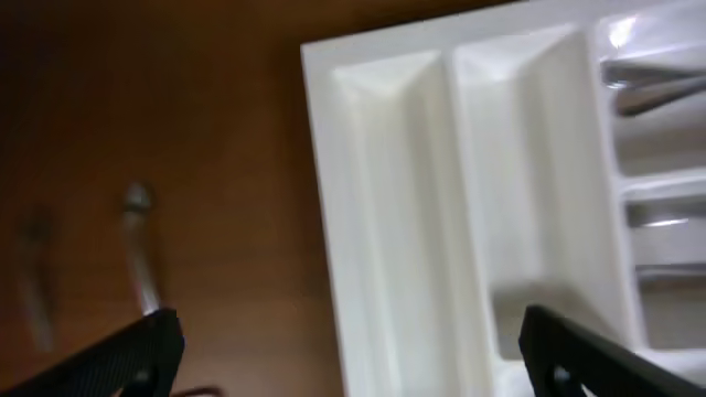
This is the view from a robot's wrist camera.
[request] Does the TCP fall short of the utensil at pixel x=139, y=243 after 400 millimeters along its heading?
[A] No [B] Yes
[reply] A
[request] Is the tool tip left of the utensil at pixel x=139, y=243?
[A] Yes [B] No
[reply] B
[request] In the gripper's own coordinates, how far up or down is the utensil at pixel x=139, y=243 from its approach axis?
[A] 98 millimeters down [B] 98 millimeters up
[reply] A
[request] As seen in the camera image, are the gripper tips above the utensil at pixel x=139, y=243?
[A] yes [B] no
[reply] B
